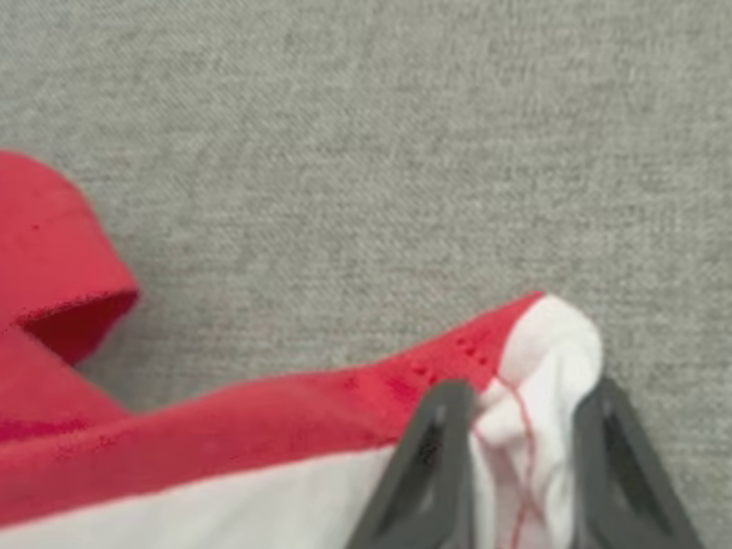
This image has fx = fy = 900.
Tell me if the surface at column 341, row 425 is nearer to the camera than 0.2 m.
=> yes
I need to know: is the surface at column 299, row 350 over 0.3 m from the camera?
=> no
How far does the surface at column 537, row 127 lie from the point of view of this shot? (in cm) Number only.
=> 12.5
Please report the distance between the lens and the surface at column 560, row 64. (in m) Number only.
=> 0.131
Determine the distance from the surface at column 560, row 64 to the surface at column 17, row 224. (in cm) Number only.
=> 7.6
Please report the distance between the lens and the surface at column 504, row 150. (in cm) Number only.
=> 12.5
